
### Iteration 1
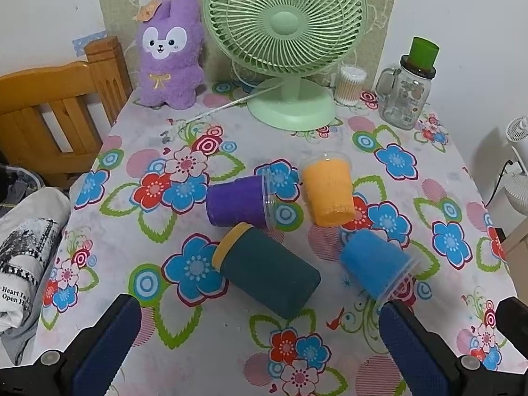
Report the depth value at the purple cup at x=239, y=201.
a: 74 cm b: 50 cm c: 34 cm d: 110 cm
c

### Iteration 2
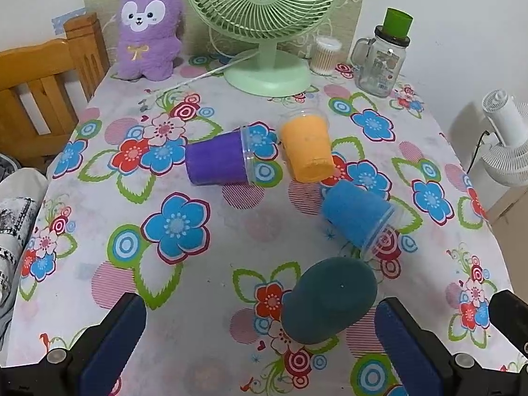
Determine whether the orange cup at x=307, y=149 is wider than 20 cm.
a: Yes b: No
b
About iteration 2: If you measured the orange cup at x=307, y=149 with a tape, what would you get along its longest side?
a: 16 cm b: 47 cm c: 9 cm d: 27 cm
c
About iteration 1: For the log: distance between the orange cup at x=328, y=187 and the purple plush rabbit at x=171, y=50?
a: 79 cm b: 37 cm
b
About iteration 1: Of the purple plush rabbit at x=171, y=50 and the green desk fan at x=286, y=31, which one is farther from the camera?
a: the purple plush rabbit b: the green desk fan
a
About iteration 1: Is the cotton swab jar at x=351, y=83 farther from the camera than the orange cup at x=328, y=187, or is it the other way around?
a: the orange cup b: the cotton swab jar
b
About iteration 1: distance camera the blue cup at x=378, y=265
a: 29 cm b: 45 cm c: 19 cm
a
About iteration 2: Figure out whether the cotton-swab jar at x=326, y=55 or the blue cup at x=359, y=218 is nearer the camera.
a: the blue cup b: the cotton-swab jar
a
